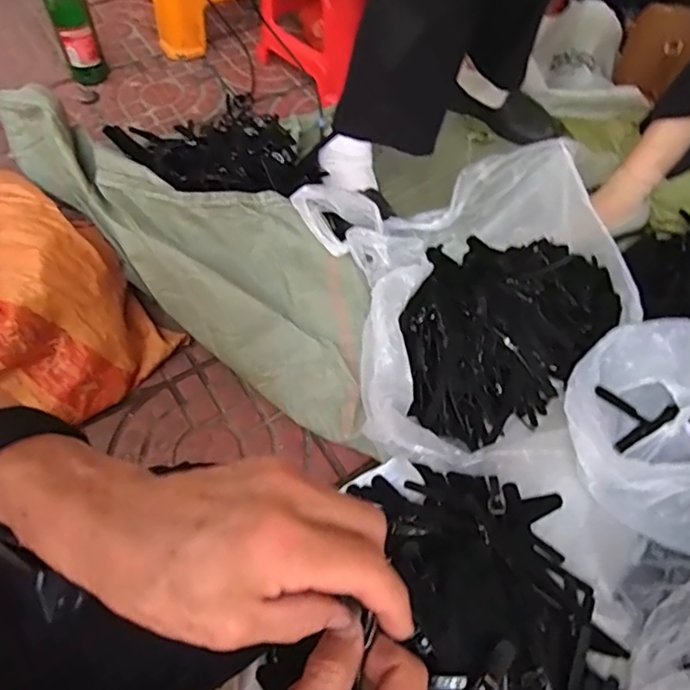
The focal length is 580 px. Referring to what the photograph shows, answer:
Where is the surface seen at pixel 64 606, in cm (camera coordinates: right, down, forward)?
(-12.7, 11.9, 26.3)

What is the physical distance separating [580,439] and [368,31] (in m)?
0.598

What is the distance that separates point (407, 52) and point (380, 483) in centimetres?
55.5

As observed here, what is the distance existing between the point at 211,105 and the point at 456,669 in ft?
3.399

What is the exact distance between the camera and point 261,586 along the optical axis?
0.647 feet

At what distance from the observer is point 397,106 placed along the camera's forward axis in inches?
32.44

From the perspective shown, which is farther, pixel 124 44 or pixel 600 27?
pixel 124 44

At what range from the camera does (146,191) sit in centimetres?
74.0

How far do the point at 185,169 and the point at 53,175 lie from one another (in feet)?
0.594

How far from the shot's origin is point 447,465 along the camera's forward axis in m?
0.639

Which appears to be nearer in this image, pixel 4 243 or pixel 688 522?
pixel 688 522

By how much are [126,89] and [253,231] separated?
610 mm

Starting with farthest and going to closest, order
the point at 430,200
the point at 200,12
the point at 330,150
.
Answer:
1. the point at 200,12
2. the point at 430,200
3. the point at 330,150

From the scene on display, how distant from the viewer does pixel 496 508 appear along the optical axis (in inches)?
23.83

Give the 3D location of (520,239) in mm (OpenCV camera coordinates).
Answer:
(256, -153, 841)

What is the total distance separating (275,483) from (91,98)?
3.754 feet

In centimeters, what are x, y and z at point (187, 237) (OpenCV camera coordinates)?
(-20.7, -14.0, 75.7)

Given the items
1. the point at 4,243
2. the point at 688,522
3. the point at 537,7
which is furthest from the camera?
the point at 537,7

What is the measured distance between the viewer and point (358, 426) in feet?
2.183

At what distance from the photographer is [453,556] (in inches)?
22.37

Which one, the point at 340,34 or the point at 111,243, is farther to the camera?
the point at 340,34

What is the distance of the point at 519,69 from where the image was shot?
88.9cm

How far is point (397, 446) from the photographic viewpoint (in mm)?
625
